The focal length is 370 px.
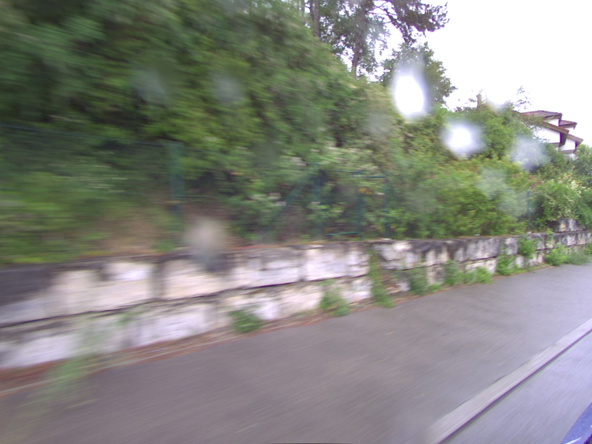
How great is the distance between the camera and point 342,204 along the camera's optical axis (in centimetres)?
684

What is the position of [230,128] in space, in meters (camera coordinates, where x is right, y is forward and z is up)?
(-1.03, 5.84, 1.43)

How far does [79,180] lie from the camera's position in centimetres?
471

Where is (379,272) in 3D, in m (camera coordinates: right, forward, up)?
(1.52, 6.58, -0.87)

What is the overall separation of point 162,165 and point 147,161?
34 cm

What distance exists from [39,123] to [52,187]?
1149mm

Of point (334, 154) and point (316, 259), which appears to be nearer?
point (316, 259)

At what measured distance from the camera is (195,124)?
5453 millimetres

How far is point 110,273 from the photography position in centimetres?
366

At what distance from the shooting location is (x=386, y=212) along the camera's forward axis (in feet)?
23.6

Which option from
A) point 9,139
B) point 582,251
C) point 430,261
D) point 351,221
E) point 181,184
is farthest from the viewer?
point 582,251

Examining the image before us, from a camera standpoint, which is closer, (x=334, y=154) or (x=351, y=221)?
(x=334, y=154)

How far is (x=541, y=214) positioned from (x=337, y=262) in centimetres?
1138

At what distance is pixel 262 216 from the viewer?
5559 millimetres

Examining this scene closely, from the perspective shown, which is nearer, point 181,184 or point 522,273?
point 181,184

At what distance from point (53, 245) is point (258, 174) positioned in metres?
3.25

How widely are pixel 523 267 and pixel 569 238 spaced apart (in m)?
4.29

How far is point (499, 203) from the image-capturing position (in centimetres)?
917

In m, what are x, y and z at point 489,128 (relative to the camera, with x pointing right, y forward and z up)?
(10.39, 19.22, 4.81)

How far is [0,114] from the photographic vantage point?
460 centimetres

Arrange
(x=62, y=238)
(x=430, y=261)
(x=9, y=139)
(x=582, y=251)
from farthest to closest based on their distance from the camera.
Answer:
(x=582, y=251) > (x=430, y=261) > (x=9, y=139) > (x=62, y=238)

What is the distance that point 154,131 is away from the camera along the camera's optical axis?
526 centimetres

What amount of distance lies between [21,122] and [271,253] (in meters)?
3.43
